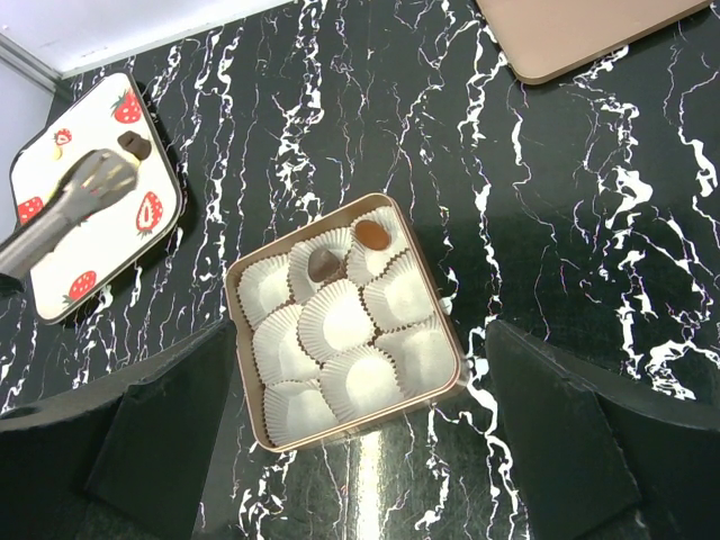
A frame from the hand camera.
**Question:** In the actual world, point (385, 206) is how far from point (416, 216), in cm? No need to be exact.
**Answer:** 4 centimeters

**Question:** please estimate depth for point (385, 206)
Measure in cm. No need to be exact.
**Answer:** 42 centimeters

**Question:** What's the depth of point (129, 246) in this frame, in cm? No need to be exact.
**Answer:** 57 centimeters

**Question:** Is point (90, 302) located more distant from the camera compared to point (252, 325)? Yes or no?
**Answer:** yes

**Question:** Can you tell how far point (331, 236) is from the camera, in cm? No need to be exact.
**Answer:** 43 centimeters

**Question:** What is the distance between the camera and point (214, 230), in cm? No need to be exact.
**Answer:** 53 centimeters

